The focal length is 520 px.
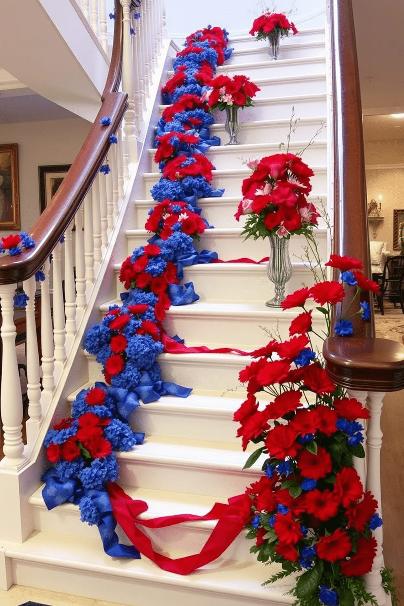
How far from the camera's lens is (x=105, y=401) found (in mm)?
2004

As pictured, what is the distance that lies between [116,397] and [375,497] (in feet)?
3.51

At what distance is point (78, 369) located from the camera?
2.22m

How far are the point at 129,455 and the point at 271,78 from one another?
9.36 feet

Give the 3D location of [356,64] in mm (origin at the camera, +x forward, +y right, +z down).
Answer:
(2127, 636, -983)

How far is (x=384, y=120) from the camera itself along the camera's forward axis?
328 inches

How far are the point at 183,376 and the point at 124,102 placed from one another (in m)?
1.49

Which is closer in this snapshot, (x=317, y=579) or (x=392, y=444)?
(x=317, y=579)

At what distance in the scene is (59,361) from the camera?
6.91 ft

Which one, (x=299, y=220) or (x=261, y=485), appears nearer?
(x=261, y=485)

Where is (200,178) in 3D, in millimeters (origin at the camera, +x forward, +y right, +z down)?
(2873, -8, -696)

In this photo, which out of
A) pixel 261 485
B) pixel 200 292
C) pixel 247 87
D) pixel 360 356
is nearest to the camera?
pixel 360 356

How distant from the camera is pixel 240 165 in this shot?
3211 millimetres

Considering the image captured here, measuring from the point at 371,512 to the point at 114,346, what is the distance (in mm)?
1205

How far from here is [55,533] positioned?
6.07 ft

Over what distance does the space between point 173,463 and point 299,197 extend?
1.22 metres

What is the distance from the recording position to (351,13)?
2.48m

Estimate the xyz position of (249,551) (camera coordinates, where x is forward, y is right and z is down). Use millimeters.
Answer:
(1688, 154, 813)

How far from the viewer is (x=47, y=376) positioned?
78.8 inches

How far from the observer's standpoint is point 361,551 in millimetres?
1297

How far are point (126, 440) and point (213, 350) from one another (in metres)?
0.54

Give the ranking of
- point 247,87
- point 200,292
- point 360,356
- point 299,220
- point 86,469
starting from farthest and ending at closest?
point 247,87 > point 200,292 > point 299,220 > point 86,469 > point 360,356
